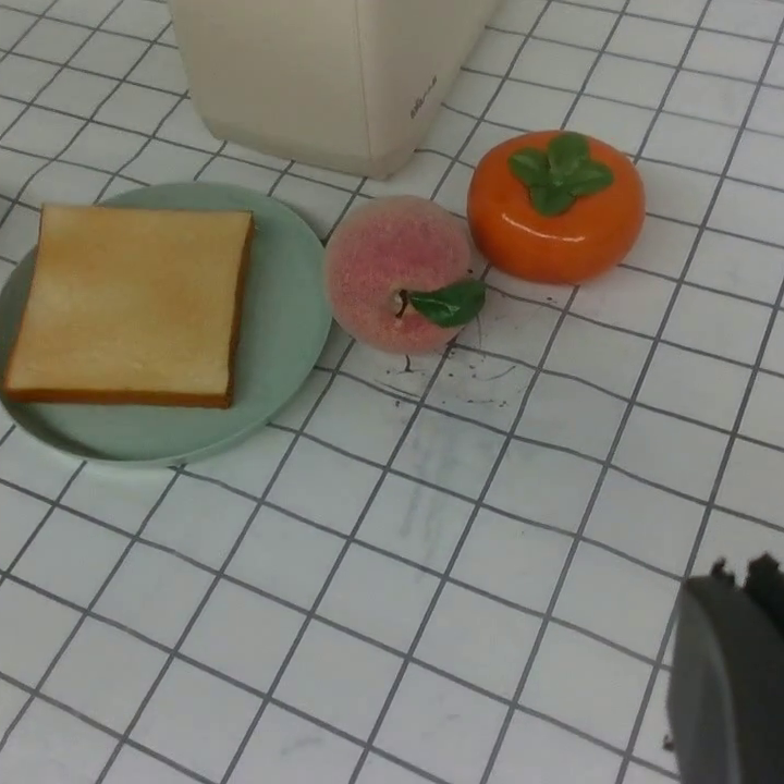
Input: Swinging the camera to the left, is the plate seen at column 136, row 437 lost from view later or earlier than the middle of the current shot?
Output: later
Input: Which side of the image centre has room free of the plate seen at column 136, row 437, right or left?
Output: right
